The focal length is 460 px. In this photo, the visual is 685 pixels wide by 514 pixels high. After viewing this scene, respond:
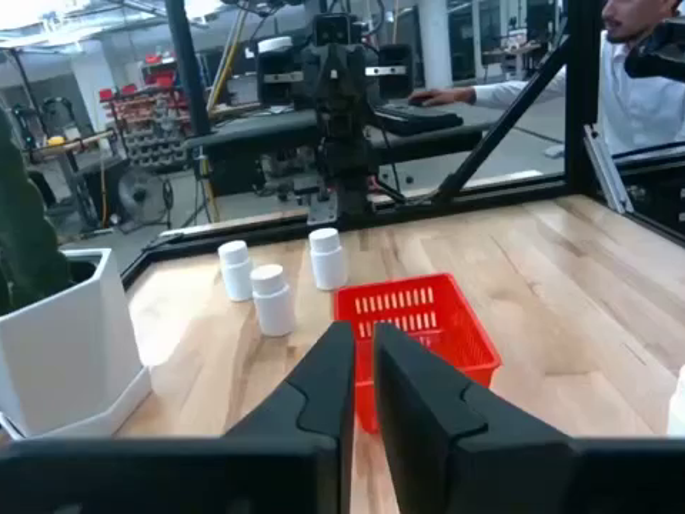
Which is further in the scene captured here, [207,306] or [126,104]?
[126,104]

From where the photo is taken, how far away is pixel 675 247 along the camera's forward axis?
0.57 m

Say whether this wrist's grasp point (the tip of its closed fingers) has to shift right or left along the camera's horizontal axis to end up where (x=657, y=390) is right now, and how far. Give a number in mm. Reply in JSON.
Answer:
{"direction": "right", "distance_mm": 234}

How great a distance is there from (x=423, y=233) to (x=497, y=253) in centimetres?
13.8

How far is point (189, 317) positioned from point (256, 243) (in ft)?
0.81

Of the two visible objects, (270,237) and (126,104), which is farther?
(126,104)

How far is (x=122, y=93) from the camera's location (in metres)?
3.45

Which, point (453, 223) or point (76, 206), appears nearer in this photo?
point (453, 223)

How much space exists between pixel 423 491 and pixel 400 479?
0.01 m

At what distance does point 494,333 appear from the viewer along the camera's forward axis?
458mm

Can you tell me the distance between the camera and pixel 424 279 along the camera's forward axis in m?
0.45

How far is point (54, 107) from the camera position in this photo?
350.0 cm

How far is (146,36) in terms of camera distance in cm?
342.2

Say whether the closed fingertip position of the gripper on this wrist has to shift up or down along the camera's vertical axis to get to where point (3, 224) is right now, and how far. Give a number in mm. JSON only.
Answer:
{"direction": "up", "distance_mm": 44}

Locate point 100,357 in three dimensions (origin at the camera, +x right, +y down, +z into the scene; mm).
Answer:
(-201, 84, 373)

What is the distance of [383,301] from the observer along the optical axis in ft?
1.52

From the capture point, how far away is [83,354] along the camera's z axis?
360 mm

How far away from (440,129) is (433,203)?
440 millimetres

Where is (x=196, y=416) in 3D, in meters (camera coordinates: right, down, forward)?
(-0.130, 0.141, 0.401)

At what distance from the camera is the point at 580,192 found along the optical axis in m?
0.78

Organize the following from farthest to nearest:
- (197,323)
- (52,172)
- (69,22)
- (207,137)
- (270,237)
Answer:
(52,172) > (69,22) > (207,137) > (270,237) > (197,323)

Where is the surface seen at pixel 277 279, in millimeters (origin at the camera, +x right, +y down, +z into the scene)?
(-69, 23, 487)

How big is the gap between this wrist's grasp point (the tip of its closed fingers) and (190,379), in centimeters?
39.1

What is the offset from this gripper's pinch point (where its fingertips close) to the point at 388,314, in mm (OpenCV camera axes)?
(40, 37, 351)

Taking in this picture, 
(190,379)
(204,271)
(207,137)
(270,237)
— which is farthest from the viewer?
(207,137)

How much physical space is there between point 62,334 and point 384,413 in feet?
1.12

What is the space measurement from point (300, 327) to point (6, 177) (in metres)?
0.31
